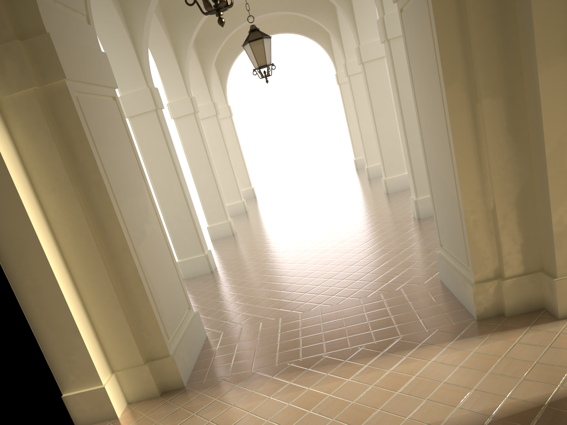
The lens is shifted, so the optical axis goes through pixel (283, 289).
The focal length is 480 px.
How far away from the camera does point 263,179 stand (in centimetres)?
2890

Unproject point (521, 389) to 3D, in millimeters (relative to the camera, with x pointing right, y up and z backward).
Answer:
(2025, -850, -4119)

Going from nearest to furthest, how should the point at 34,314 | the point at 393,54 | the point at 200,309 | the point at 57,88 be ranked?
the point at 57,88
the point at 34,314
the point at 200,309
the point at 393,54

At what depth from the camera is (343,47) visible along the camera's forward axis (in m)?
16.2

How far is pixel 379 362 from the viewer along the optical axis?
5.18 metres

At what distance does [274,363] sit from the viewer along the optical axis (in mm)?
5815

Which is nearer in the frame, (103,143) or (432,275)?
(103,143)

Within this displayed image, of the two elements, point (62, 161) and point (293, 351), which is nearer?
point (62, 161)

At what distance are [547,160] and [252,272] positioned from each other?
20.6 feet

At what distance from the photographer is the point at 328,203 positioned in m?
15.2

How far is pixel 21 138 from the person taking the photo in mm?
4920

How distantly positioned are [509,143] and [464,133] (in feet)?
1.46

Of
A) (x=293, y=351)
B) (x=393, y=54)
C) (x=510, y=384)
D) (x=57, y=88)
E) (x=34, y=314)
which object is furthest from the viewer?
(x=393, y=54)

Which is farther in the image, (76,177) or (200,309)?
(200,309)

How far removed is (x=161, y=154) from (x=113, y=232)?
5289mm

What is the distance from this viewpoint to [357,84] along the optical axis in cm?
1659

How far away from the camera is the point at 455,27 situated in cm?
457

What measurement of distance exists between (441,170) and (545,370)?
8.27 ft

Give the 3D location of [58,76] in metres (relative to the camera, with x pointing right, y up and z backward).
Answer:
(-2.22, 2.11, -4.78)

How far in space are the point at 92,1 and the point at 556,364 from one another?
9.42 metres

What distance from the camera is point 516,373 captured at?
435 centimetres

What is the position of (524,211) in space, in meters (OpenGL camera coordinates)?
(2.49, 0.81, -5.02)

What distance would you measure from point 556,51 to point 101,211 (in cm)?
465
